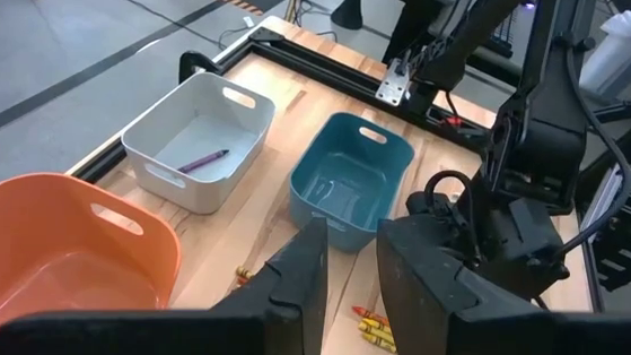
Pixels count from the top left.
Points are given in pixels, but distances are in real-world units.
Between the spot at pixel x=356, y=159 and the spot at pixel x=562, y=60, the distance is 34.2 cm.
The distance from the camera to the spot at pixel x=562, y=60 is 33.5 cm.
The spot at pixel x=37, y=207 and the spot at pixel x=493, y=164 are 44.4 cm apart.
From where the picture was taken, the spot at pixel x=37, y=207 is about 36.0 cm away.
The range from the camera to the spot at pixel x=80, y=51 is 190.3 cm.
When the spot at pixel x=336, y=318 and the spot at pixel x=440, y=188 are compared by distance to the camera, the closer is the spot at pixel x=336, y=318.
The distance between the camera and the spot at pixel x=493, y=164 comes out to 34.1 cm.
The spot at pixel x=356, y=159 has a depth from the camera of 62.4 cm.
